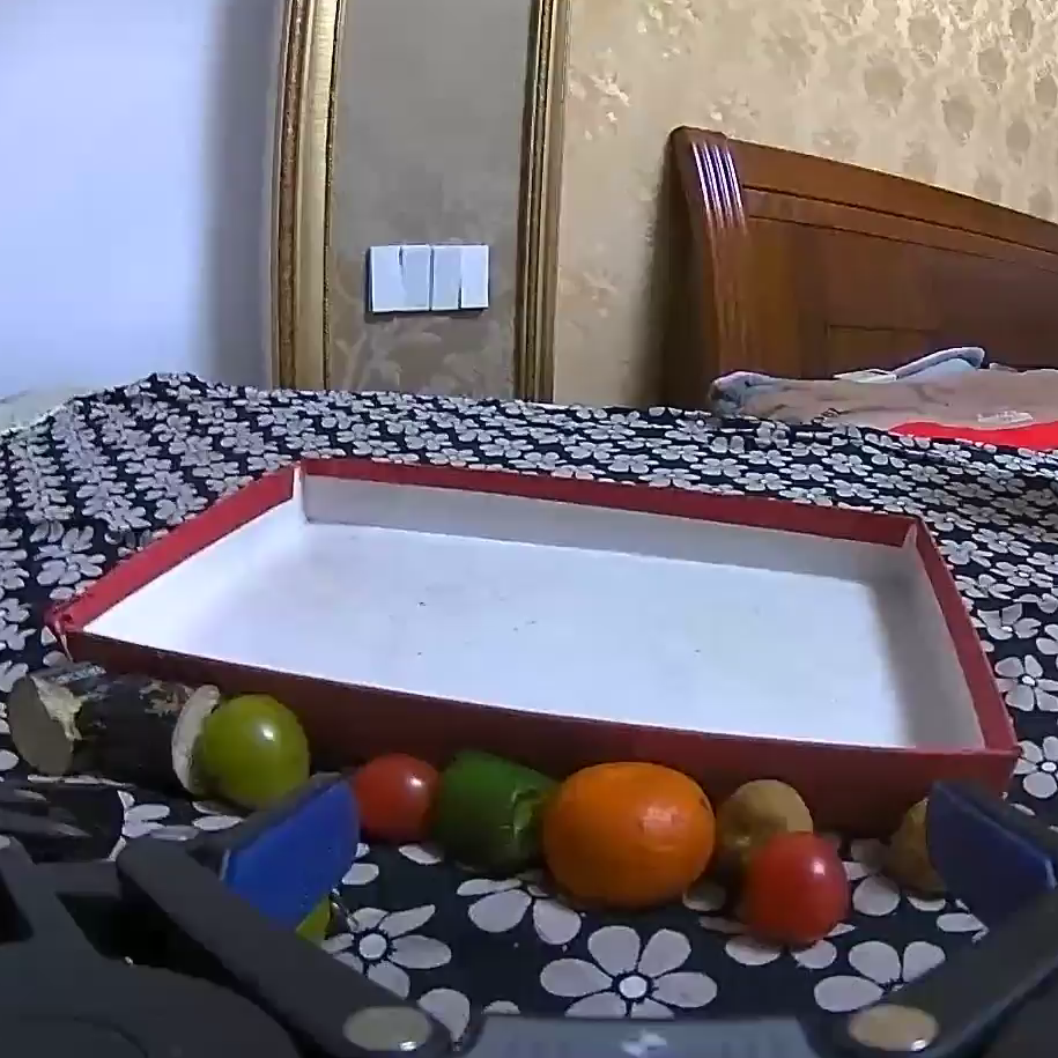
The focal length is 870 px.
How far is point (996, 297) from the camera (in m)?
1.774
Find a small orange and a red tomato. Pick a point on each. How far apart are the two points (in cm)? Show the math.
Small orange: at (630, 833), depth ≈ 20.3 cm
Red tomato: at (797, 875), depth ≈ 19.4 cm
Difference across the image ≈ 4.1 cm
Depth difference = 20.3 − 19.4 = 0.9 cm
Distance = √(difference across the image² + depth difference²) = √(4.1² + 0.9²) = 4.2 cm
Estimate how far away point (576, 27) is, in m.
1.144
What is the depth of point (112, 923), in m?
0.071
